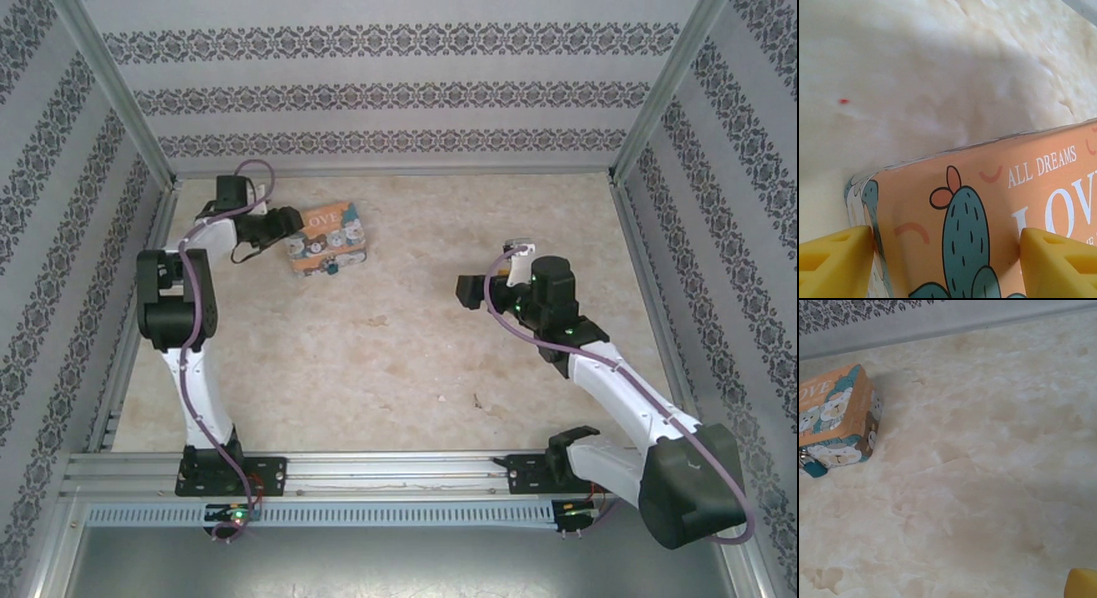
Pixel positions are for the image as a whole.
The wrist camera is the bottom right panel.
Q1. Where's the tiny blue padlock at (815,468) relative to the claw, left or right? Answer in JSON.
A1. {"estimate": "left"}

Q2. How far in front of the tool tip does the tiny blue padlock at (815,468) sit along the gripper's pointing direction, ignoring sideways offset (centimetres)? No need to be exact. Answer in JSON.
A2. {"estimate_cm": 30}

